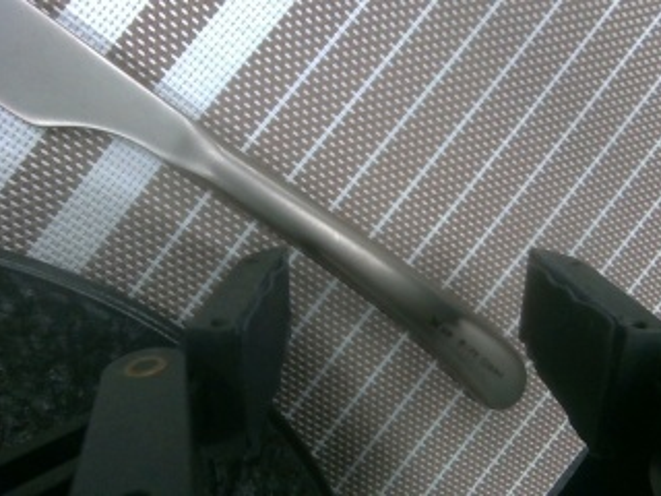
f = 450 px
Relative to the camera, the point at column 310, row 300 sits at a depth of 11.7 centimeters.
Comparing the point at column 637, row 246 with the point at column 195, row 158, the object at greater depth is the point at column 637, row 246.
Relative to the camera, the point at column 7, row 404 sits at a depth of 10.0 centimeters.
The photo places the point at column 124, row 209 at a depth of 10.8 centimeters.
